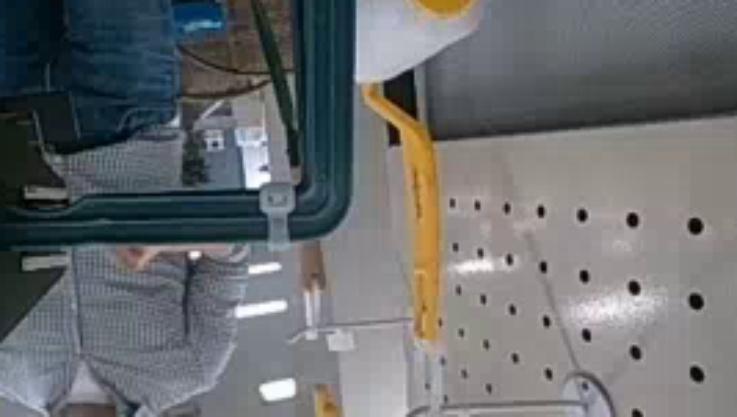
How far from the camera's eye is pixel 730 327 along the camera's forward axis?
8.87 inches

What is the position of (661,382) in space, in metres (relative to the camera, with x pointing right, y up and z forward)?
(0.119, -0.072, 0.255)

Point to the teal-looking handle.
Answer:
[313, 64]

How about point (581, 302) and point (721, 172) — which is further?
point (581, 302)

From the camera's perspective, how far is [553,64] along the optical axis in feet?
1.109

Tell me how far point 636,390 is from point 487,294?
11.2cm

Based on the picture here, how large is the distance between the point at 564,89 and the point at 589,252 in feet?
0.314

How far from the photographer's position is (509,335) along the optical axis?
0.352m

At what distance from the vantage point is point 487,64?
1.297ft

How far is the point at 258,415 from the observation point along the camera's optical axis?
3084mm

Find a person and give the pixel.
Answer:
(106, 324)

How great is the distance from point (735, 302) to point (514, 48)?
199 mm

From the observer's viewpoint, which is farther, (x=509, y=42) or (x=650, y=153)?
(x=509, y=42)

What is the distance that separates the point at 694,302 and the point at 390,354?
1824 mm

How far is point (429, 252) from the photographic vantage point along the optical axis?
0.828 ft

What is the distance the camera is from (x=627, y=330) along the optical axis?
26.9 centimetres

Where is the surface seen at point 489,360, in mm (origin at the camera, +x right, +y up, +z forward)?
(73, -94, 373)

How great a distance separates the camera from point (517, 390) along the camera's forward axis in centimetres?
35.0

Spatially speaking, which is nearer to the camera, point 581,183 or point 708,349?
point 708,349
